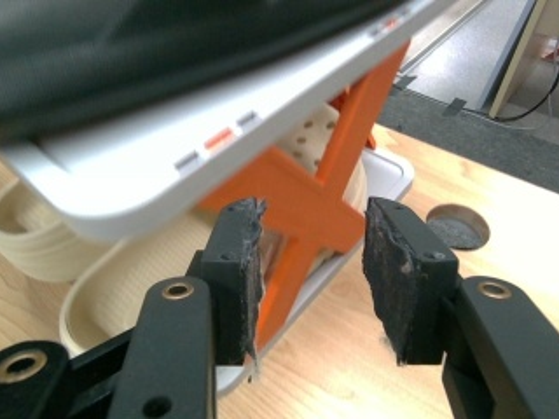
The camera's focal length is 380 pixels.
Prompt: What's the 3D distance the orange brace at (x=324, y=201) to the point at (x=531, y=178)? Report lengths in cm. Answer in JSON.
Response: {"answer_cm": 129.4}

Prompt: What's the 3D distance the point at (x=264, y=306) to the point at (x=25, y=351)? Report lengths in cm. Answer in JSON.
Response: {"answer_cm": 16.8}

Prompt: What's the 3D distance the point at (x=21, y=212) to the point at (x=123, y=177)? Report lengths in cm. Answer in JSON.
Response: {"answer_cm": 21.5}

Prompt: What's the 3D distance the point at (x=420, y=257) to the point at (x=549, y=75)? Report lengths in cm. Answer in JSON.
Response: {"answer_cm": 200.7}

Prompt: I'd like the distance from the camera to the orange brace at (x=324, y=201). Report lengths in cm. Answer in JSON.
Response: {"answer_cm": 20.2}

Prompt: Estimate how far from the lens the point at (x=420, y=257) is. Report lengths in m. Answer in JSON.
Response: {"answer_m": 0.073}

